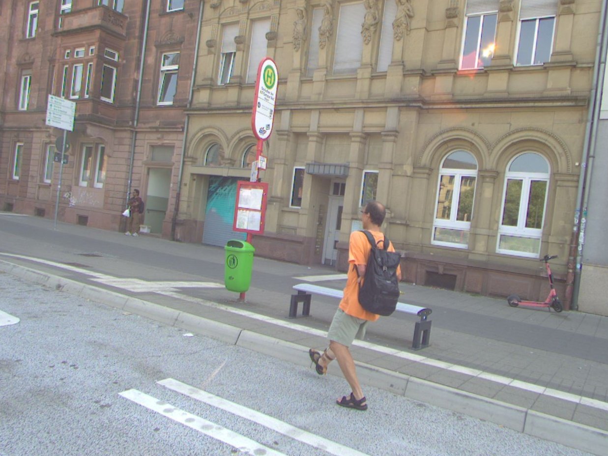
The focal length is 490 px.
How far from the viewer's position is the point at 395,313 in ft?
12.1

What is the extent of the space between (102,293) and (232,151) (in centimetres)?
1109

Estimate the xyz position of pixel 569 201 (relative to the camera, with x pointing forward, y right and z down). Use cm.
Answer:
(1128, 631, -62)

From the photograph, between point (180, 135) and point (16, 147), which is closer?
point (180, 135)

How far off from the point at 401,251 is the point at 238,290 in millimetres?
3530

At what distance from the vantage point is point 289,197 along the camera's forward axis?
15.8 meters

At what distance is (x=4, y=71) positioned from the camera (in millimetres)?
26412

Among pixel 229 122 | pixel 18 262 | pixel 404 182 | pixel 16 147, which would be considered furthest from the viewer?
pixel 16 147

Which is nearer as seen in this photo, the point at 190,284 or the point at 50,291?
the point at 50,291

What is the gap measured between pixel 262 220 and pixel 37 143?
2177 centimetres

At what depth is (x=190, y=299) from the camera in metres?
7.05

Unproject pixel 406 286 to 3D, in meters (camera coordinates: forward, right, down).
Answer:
(3.82, 0.82, 0.45)

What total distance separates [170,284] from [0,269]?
2.83 metres

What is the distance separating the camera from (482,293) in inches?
477

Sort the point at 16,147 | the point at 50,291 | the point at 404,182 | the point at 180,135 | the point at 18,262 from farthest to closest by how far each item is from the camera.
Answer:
1. the point at 16,147
2. the point at 180,135
3. the point at 404,182
4. the point at 18,262
5. the point at 50,291

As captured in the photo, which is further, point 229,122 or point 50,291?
point 229,122

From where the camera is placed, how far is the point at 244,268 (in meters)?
7.07

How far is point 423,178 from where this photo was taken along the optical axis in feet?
43.7

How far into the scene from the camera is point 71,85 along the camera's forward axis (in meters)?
21.1

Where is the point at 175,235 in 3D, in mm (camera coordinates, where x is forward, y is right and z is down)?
(18441, -4819, 256)

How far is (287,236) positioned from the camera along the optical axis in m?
15.2

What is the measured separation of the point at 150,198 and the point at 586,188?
52.0ft

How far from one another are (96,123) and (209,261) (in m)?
10.0
